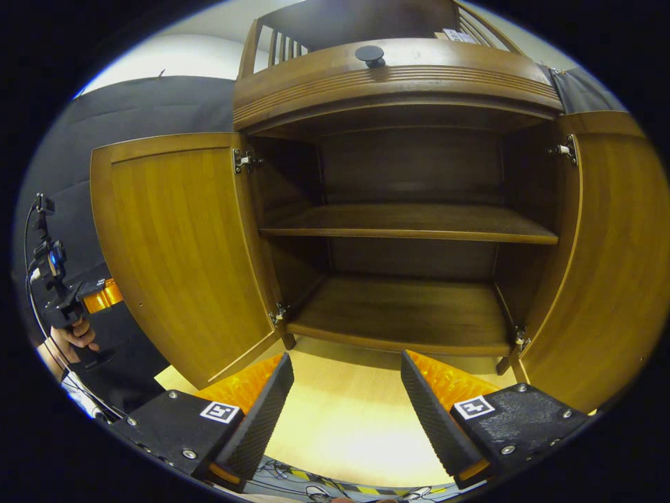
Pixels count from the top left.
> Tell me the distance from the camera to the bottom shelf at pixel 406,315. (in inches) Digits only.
19.7
